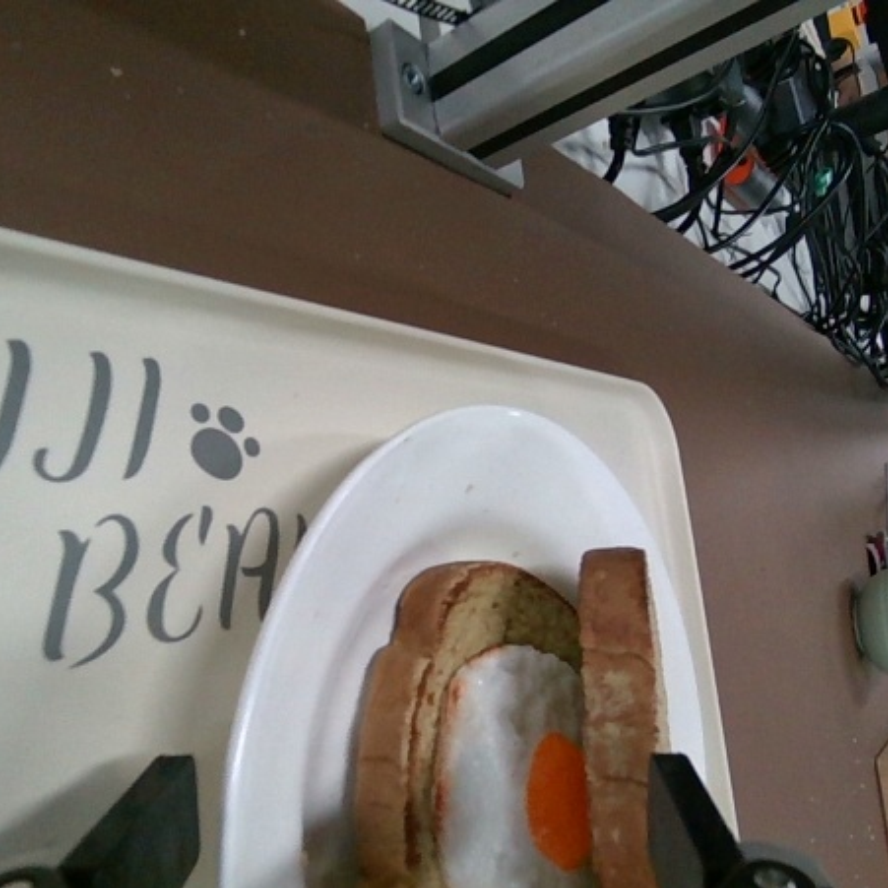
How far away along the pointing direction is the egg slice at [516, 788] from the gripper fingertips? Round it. 4 cm
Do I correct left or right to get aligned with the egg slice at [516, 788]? Right
